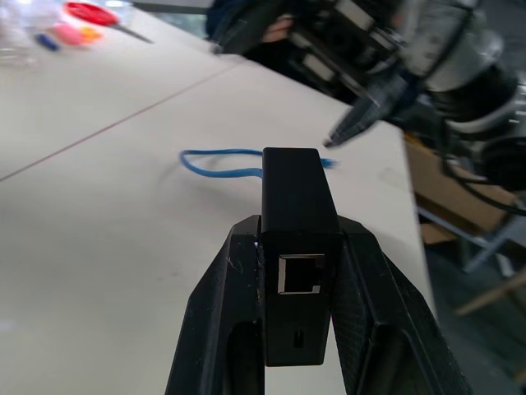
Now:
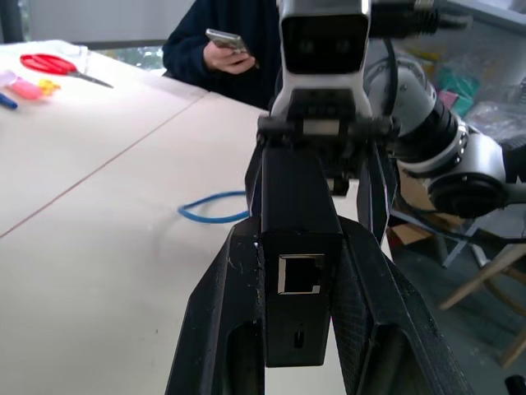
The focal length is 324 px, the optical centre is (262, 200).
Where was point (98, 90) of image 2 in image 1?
[137, 44]
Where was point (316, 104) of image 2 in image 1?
moved
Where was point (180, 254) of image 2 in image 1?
[205, 207]
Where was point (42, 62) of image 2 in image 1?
[86, 11]
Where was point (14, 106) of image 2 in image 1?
[54, 48]
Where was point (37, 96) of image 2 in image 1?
[78, 42]
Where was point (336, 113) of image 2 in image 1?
moved
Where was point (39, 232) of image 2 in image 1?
[69, 166]
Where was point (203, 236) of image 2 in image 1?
[229, 194]
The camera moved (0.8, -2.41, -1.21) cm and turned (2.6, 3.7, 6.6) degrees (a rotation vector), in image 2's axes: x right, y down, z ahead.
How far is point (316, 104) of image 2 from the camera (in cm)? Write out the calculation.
Same point in image 1: it moved, so can't triangulate
Depth ~ 15.9 cm
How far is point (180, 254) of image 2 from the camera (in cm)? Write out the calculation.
Same point in image 1: (205, 207)
Lens distortion: small
With the camera's turn undone = (205, 207) rotated by (-2.6, -3.7, -6.6) degrees = (185, 230)
Disparity in y = 230 - 254 = -24 px
Pixels from centre = 230 - 200 = 30 px
Depth = (focal length * move down - pixels from centre * move ahead) / disparity = (324 * (-2.41) - 30 * (-1.21)) / (-24) = (-780.84 - (-36.3)) / (-24) = -744.54 / (-24) = 31.0 cm
